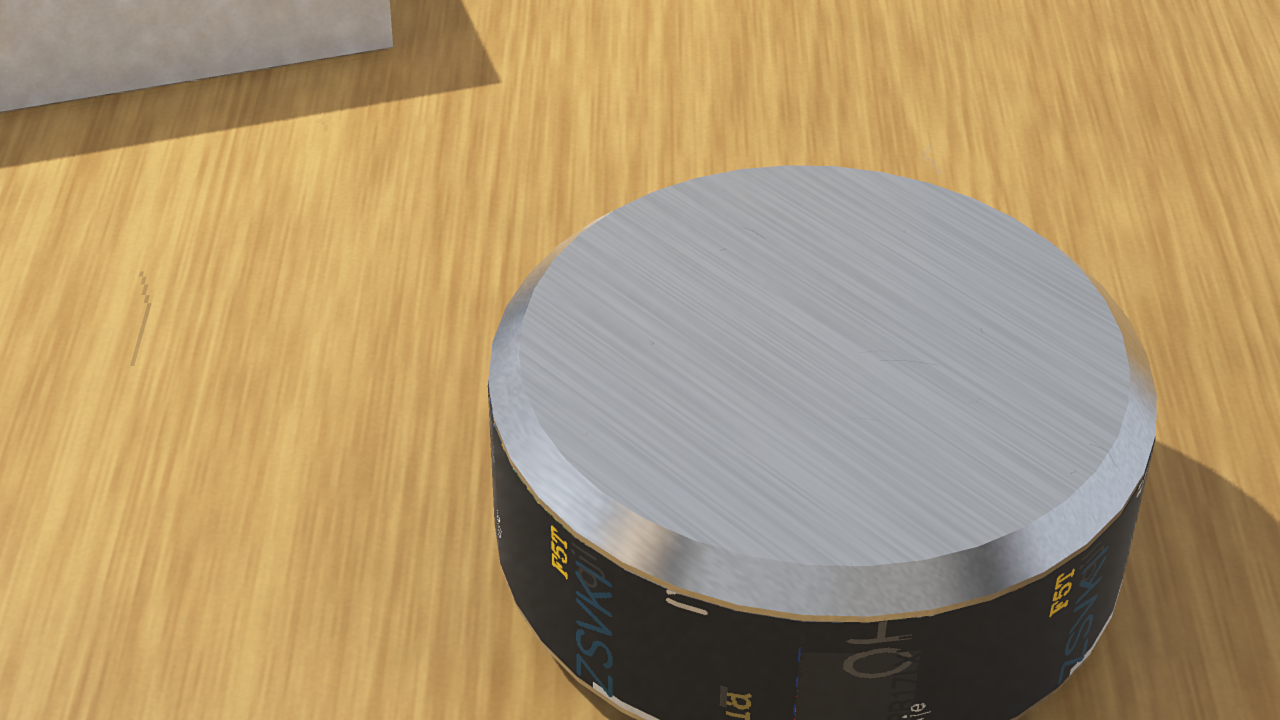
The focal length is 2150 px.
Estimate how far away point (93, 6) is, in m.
0.361
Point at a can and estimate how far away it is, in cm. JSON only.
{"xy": [816, 452], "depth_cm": 25.7}
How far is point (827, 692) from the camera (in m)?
0.251
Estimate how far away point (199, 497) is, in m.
0.300
